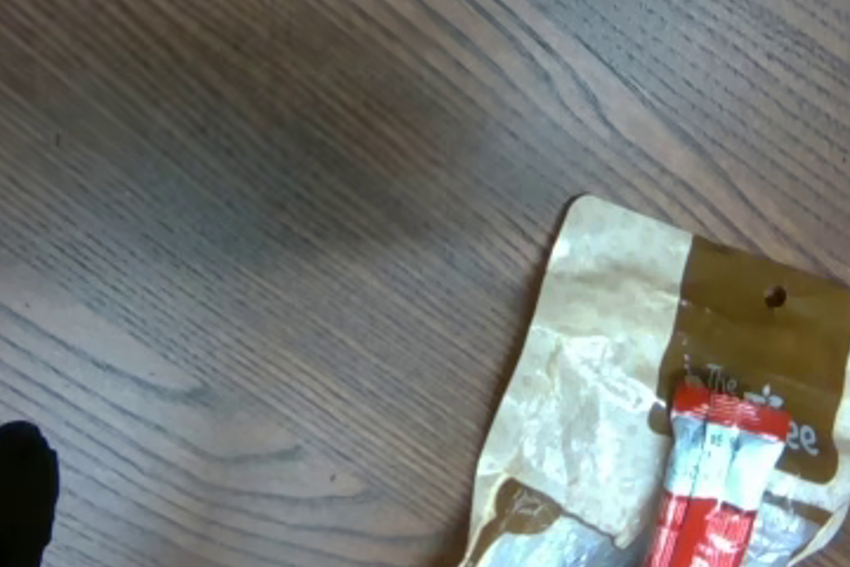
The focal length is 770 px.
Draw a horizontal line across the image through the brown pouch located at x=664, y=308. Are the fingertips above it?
No.
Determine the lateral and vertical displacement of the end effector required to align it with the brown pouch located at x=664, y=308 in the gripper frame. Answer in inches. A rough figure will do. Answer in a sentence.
The in-plane displacement from the gripper axis to the brown pouch located at x=664, y=308 amounts to 3 inches to the right and 3 inches down.
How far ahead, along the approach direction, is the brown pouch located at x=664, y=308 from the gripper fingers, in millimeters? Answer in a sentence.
In the pointing direction, the distance still to close between the jaws and the brown pouch located at x=664, y=308 is 138 millimeters.
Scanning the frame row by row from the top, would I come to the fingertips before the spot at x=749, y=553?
Yes.
